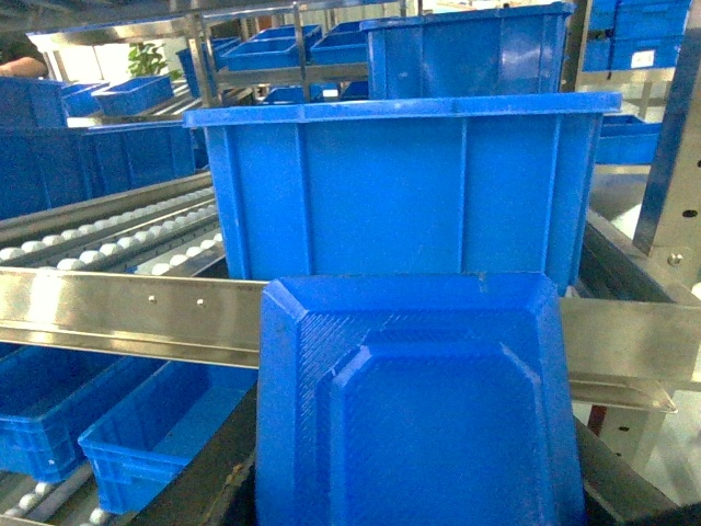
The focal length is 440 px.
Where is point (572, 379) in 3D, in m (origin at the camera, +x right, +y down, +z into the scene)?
(0.188, 0.094, 0.391)

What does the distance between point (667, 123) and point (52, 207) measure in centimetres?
103.6

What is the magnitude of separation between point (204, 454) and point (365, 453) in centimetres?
2.6

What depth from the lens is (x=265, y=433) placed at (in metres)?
0.065

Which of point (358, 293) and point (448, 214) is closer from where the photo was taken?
point (358, 293)

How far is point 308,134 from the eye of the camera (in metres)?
0.368

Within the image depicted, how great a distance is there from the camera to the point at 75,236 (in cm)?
78.3

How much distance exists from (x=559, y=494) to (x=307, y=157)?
348 mm

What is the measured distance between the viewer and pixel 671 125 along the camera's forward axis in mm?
401

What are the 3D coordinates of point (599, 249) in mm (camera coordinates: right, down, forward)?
(276, -29, 508)

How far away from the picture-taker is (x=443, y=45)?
0.792m

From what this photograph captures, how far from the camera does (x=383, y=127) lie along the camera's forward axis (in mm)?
352

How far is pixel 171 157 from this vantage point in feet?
4.353

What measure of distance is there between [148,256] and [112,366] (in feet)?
1.592

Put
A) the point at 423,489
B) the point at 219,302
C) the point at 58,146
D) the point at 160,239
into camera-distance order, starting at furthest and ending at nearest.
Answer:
the point at 58,146
the point at 160,239
the point at 219,302
the point at 423,489

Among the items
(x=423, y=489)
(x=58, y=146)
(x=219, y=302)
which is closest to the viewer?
(x=423, y=489)

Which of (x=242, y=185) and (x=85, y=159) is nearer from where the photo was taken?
(x=242, y=185)

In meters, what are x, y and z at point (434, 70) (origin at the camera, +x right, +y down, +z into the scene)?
(0.135, -0.375, 0.810)

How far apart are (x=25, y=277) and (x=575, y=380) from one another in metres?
0.585

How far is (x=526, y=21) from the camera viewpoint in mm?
753

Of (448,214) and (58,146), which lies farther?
(58,146)

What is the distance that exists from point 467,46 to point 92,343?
2.463 ft

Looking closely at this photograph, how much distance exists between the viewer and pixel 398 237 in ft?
1.257
